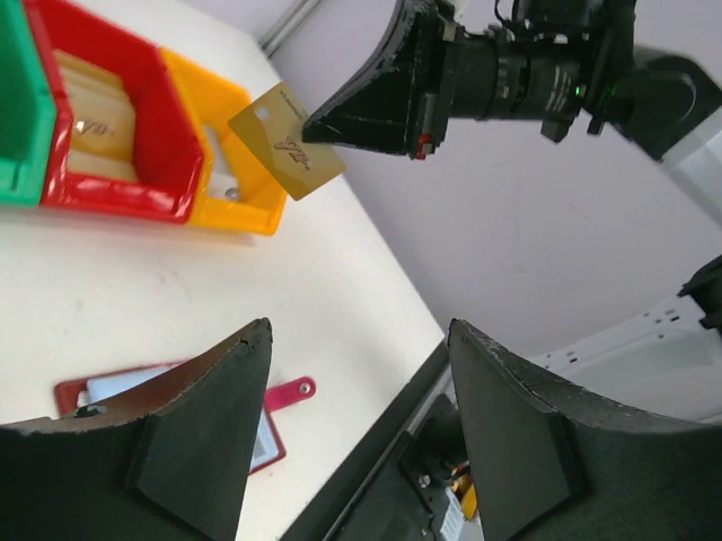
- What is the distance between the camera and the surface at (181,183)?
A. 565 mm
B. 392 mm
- B. 392 mm
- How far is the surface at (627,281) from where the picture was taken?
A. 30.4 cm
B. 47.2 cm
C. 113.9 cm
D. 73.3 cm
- D. 73.3 cm
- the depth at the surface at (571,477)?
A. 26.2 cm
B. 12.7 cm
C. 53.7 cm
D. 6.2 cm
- D. 6.2 cm
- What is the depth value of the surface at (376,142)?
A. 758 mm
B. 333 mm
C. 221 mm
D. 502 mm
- B. 333 mm
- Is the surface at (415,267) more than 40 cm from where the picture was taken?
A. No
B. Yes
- B. Yes
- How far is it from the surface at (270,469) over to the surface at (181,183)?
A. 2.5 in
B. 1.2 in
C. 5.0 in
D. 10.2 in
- D. 10.2 in
